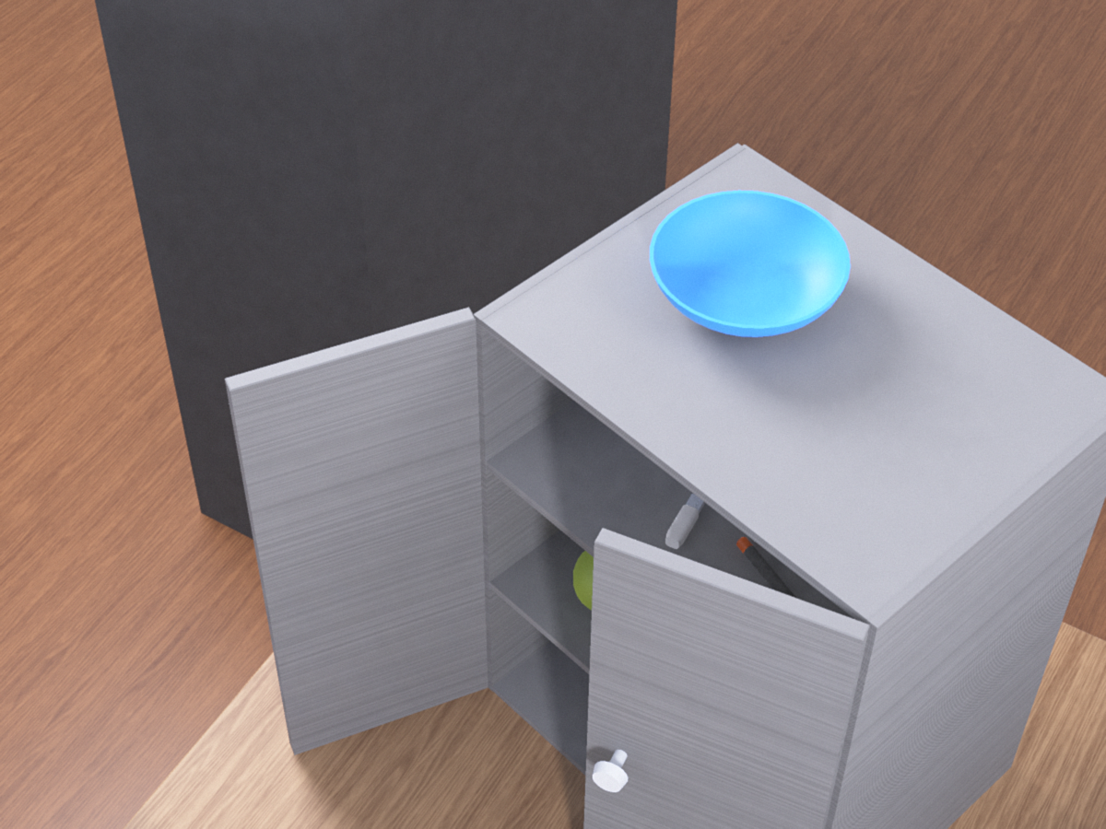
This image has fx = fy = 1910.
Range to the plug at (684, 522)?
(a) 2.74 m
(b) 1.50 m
b
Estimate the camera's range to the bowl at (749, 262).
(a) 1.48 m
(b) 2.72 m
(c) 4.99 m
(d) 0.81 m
a
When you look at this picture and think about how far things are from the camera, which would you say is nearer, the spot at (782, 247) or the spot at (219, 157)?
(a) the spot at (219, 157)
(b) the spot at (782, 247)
b
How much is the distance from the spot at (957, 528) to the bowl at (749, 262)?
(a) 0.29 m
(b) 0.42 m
a
